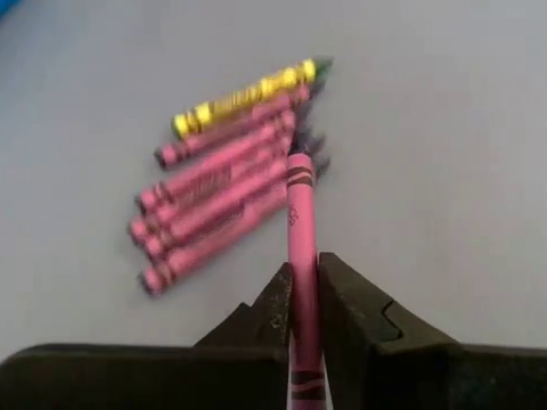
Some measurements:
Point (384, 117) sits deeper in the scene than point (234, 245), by 3.7 centimetres.
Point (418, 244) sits 14.6 centimetres from the camera.
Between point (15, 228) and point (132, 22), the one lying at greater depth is point (132, 22).
